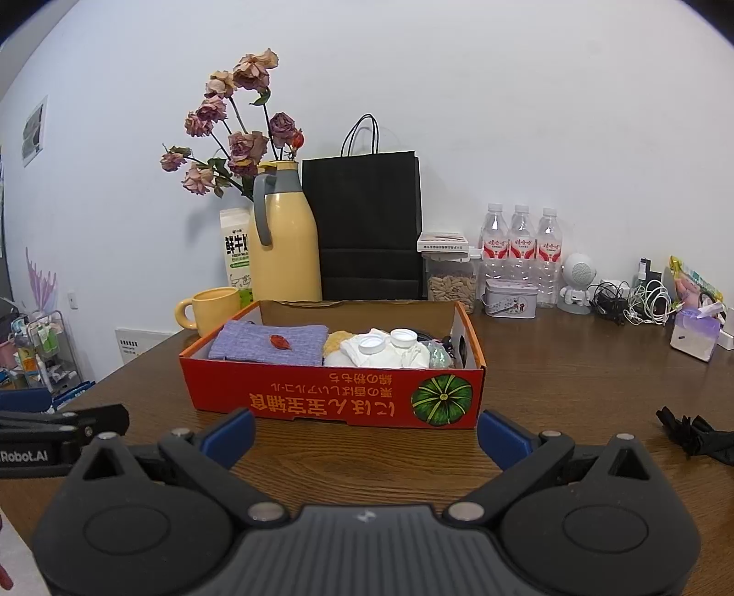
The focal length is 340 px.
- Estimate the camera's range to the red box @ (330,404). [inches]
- 13.1 in
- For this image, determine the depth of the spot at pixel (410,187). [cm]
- 61.7 cm
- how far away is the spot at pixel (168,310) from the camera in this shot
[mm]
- 1032 mm
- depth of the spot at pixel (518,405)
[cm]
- 35.9 cm
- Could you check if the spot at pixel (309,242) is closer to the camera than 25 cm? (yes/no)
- No
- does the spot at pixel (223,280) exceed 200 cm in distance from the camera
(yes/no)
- No
